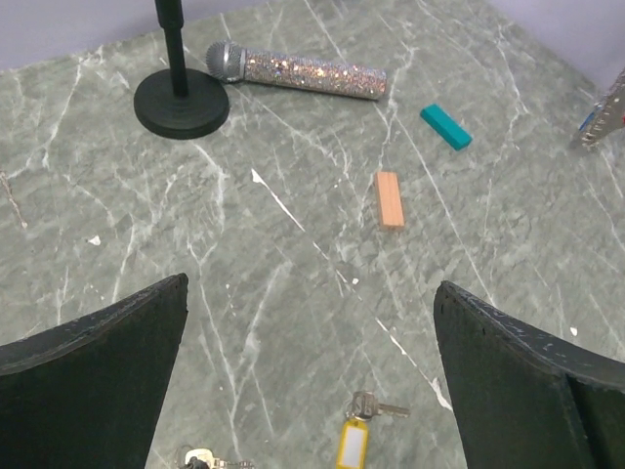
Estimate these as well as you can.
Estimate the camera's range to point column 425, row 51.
66.3 centimeters.
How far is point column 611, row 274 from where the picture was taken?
49.0 centimeters.
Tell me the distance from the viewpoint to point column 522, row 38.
73.2 centimeters.
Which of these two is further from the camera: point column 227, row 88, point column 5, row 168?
Point column 227, row 88.
